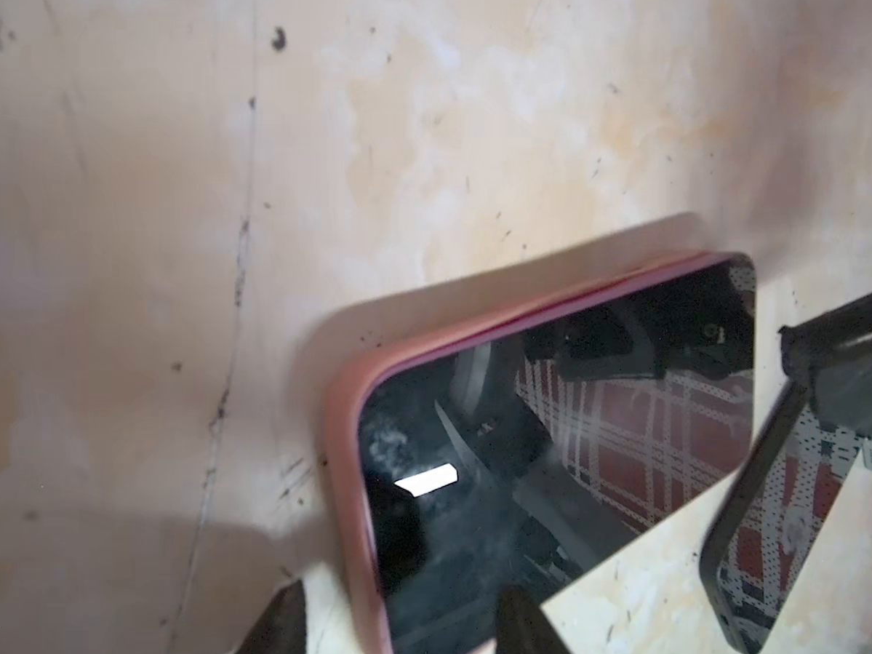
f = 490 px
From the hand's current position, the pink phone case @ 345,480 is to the left.
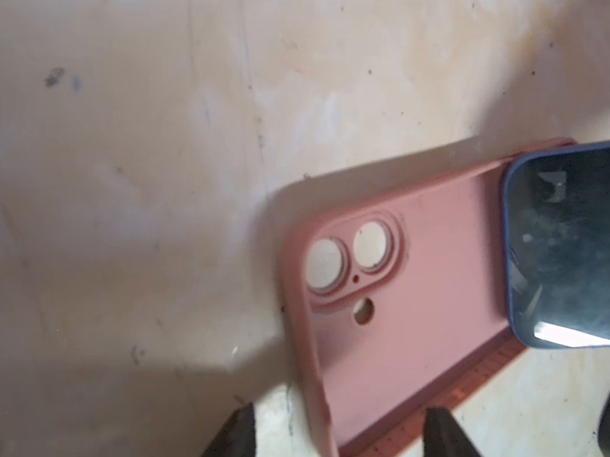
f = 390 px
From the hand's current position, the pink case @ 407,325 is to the right.
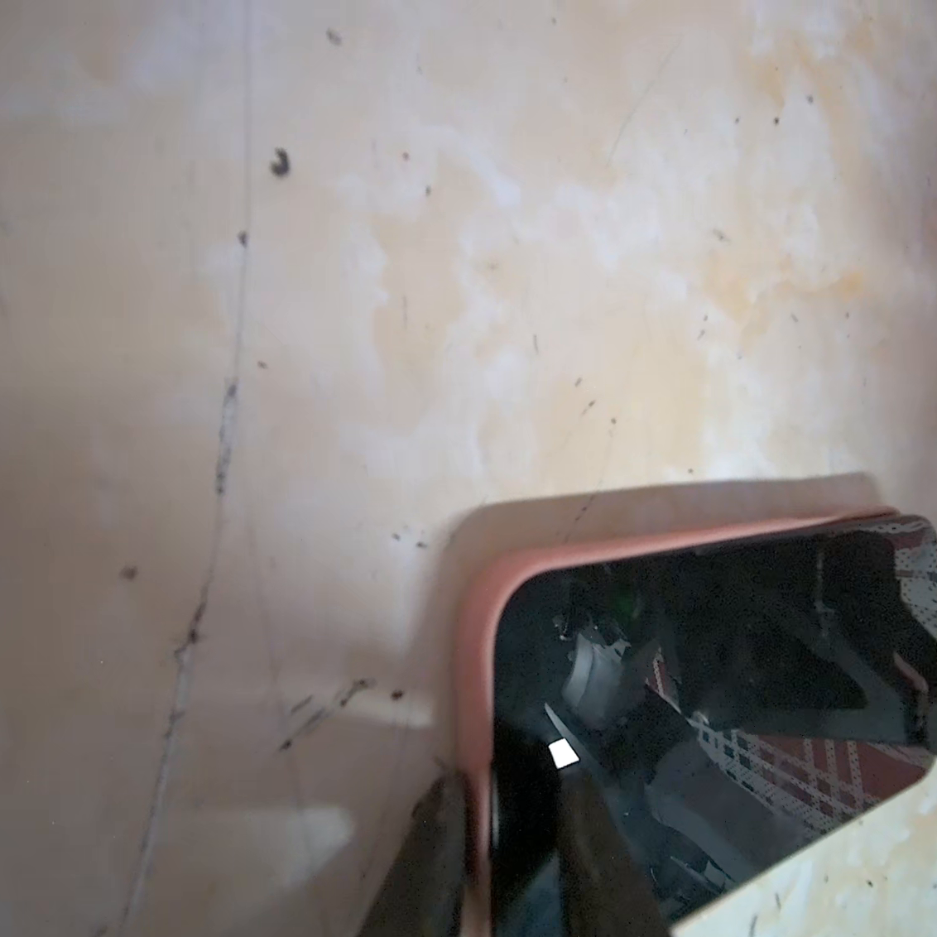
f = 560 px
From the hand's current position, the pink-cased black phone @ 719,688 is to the right.
